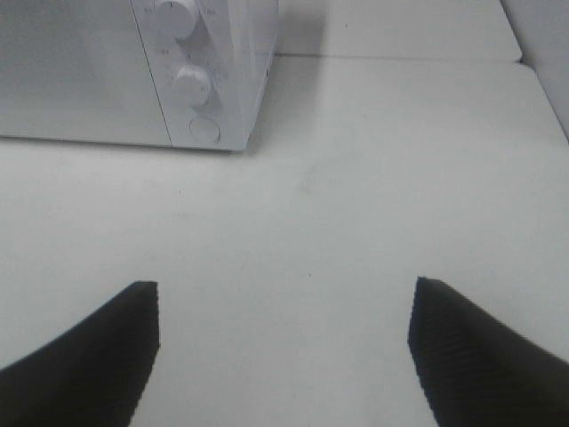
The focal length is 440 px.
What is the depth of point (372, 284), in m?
0.43
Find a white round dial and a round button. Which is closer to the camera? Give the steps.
White round dial: at (176, 15), depth: about 40.1 cm
Round button: at (204, 129), depth: about 51.5 cm
Depths: 40.1 < 51.5
Answer: white round dial
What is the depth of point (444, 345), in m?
0.10
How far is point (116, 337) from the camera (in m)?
0.09
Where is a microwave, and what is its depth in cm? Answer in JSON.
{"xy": [164, 73], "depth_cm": 46.6}
